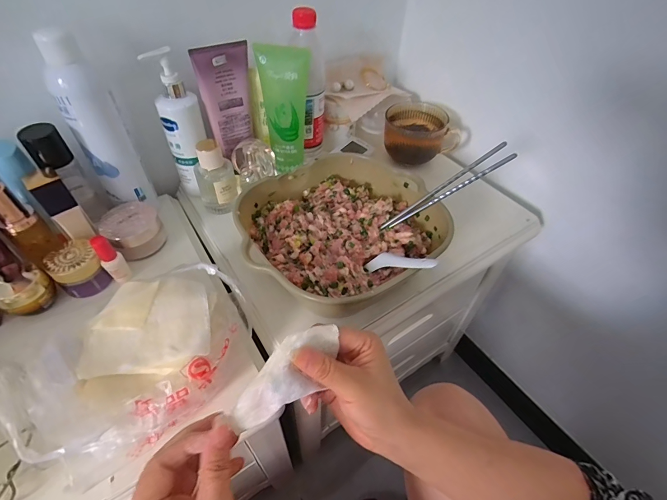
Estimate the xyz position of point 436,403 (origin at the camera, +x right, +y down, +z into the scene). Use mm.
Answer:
(107, 159, 364)

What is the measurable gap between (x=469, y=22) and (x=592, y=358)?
24.87 inches

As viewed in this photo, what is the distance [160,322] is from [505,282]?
636 millimetres

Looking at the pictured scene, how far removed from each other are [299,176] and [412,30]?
1.228 ft

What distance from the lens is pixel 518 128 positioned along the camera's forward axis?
0.543 m

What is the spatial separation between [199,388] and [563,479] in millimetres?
319

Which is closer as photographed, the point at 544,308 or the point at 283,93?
the point at 283,93

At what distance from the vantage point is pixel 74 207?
408 mm

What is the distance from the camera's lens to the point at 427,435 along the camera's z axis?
26.9 centimetres

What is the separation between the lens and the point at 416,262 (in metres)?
0.350

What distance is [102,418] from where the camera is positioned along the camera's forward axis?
28.4 cm

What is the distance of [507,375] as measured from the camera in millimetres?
811

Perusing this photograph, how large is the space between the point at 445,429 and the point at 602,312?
47.4 cm

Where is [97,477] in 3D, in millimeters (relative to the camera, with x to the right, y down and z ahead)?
(-190, 183, 282)

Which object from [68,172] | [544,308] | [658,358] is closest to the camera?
[68,172]

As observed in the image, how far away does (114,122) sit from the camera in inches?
16.57

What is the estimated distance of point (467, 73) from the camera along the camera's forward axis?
1.908 feet

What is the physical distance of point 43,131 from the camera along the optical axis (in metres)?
0.380

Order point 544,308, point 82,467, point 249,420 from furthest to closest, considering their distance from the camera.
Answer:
point 544,308
point 82,467
point 249,420

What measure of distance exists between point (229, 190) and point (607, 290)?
602 mm

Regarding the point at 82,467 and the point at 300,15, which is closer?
the point at 82,467

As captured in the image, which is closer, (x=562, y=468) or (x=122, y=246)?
(x=562, y=468)

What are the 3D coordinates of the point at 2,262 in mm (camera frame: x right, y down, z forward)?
(-371, 14, 393)
